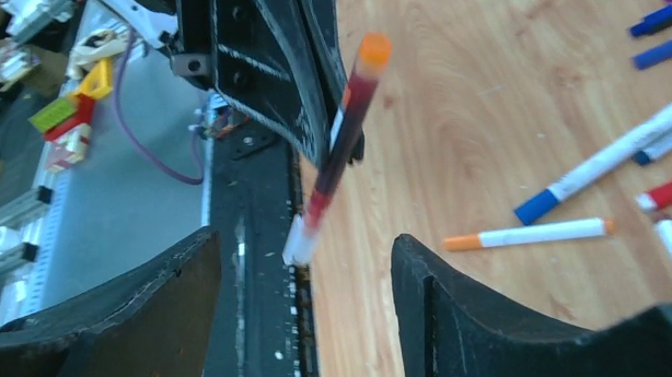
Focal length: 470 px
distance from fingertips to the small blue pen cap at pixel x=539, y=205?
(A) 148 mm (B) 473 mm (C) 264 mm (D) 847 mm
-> C
